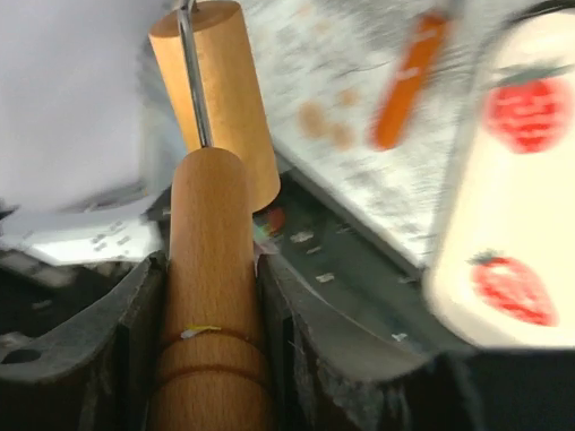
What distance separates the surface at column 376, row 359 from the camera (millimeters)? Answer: 74 millimeters.
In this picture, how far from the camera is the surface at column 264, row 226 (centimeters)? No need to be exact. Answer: 61 centimeters.
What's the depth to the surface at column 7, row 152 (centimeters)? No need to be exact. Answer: 65 centimeters.
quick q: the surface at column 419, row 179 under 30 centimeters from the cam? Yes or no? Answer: No.
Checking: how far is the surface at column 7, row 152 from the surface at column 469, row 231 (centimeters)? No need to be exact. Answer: 61 centimeters.
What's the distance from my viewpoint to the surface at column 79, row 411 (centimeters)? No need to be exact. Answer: 6 centimeters.
